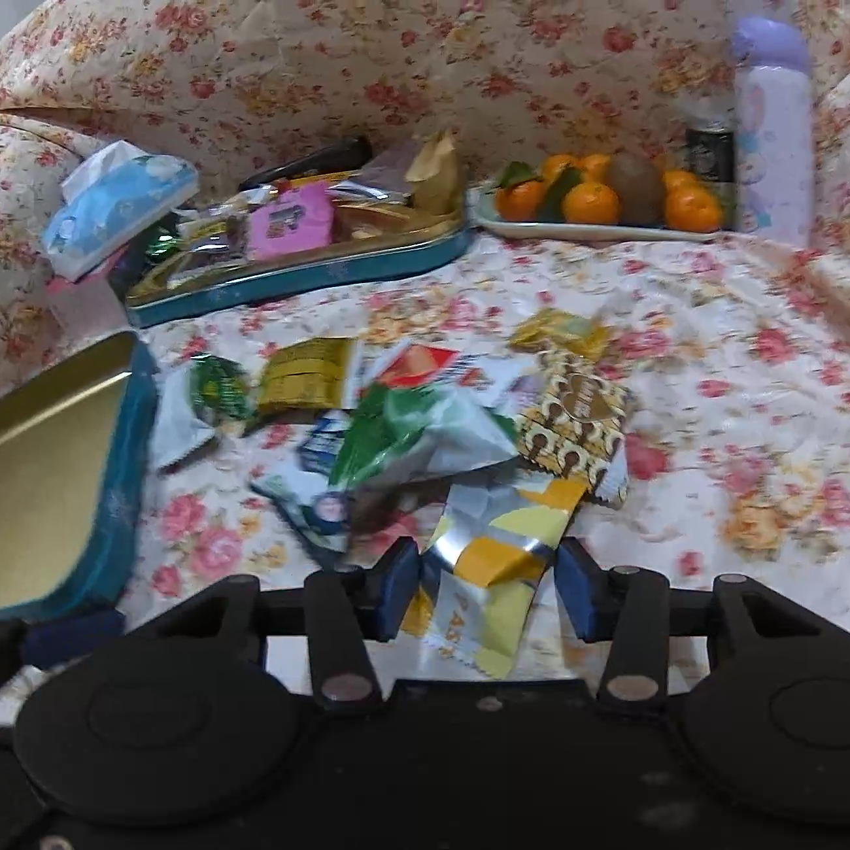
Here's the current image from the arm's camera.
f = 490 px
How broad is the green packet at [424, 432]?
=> 3 cm
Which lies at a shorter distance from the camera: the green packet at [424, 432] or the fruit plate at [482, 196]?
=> the green packet
